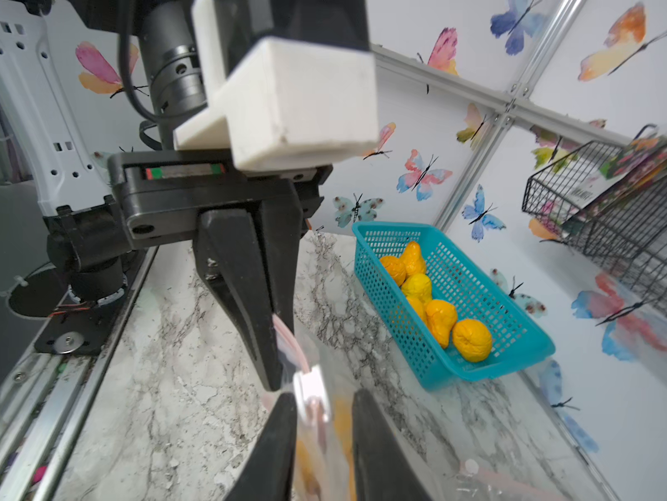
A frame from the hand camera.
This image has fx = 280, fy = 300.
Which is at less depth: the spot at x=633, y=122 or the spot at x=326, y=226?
The spot at x=633, y=122
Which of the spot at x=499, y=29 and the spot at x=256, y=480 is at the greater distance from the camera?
The spot at x=499, y=29
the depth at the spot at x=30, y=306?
About 36.1cm
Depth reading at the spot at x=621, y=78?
About 50.6cm
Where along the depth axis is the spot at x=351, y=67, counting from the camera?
About 6.6cm
